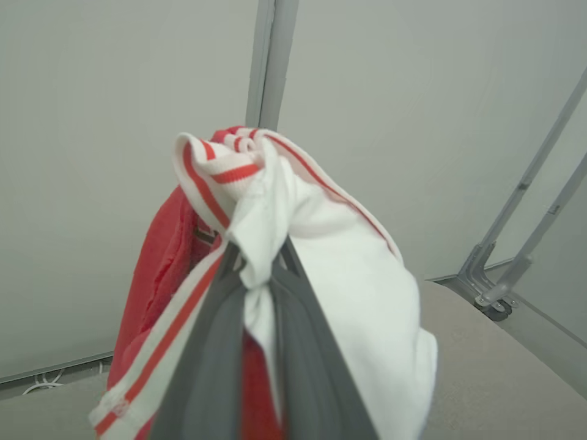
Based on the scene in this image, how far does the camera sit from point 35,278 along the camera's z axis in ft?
1.735

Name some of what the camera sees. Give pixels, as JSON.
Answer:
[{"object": "garment", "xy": [341, 275]}]

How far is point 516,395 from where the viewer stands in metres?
0.522

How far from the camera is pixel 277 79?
53.0 cm

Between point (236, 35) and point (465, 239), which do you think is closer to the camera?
point (236, 35)

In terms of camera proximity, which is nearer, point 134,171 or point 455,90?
point 134,171

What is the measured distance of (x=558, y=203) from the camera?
3.698 ft

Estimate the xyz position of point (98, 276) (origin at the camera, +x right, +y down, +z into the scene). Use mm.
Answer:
(-400, 117, 584)

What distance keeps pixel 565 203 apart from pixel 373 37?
101.4cm

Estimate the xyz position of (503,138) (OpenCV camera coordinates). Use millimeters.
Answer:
(584, -229, 874)

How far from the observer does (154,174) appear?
0.521 meters

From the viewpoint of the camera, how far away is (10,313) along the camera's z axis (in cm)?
54.4

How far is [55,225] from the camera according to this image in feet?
1.622

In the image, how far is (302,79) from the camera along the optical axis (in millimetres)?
546

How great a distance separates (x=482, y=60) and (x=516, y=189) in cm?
54.2

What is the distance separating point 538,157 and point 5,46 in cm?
131.9

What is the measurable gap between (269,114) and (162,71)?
0.654 ft

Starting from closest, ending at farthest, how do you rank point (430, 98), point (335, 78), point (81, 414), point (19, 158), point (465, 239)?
point (81, 414)
point (19, 158)
point (335, 78)
point (430, 98)
point (465, 239)
